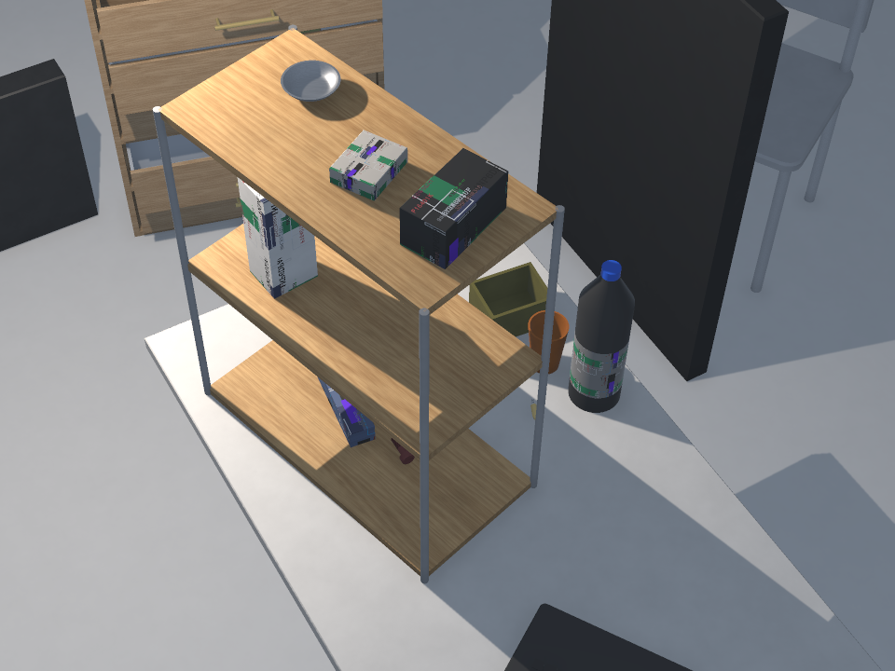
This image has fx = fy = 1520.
the bin at (510, 296) z-depth: 268cm
deeper of the bottle at (601, 341) and the point at (252, 575): the point at (252, 575)
the point at (593, 16) depth from viewpoint: 345cm
the point at (755, 205) distance from viewpoint: 414cm
depth of the box at (276, 244): 217cm
the point at (396, 179) depth from viewpoint: 198cm
